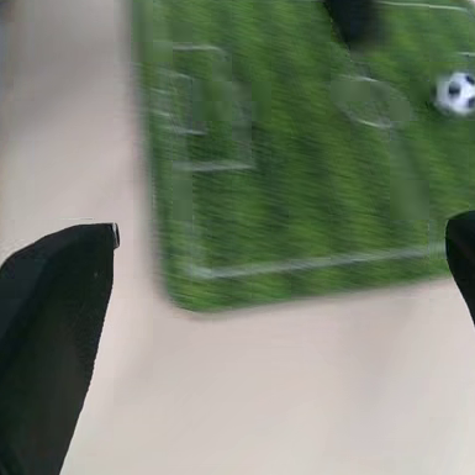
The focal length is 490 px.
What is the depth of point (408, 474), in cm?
15.5
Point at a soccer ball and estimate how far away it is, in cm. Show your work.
Location: (457, 91)
Opposite edges: (457, 72), (457, 115)
Apparent size = 115 − 72 = 43 px
Physical size ≈ 2.2 cm
Depth = focal length × physical size ÷ apparent size = 490 × 2.2 ÷ 43 = 25.1 cm
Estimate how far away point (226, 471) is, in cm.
14.6
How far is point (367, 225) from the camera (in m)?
0.206
